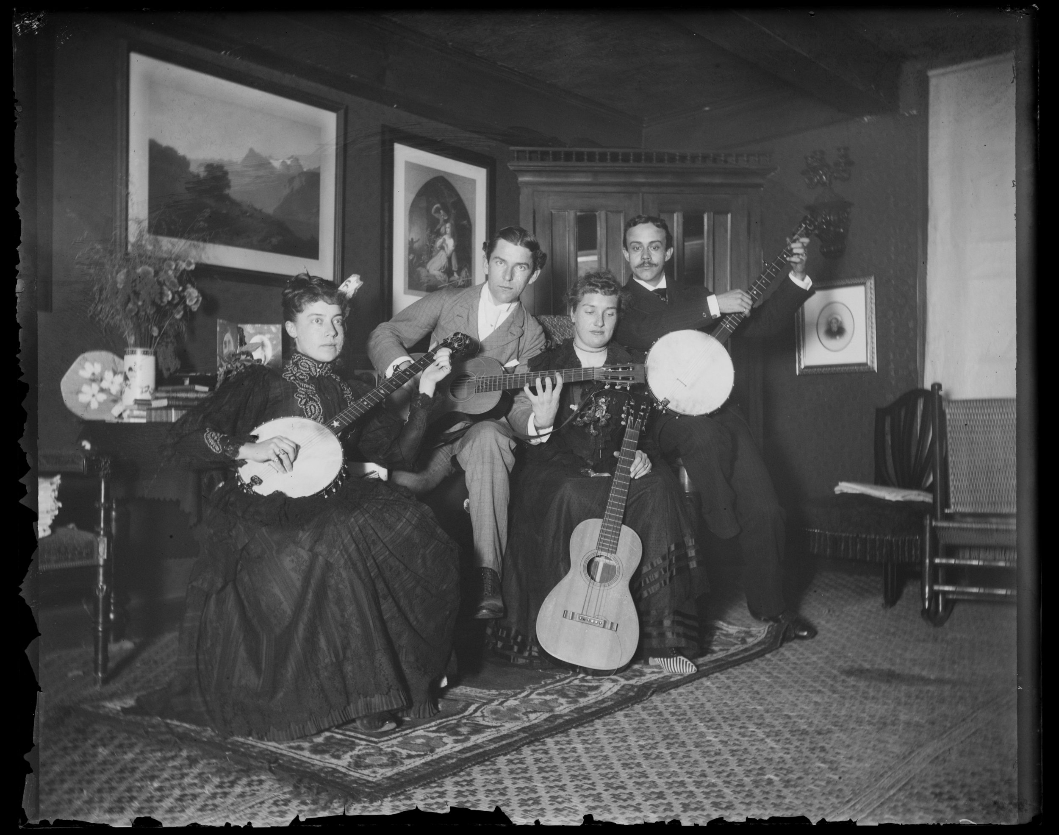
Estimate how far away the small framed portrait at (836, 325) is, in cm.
255.5
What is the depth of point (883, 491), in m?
2.811
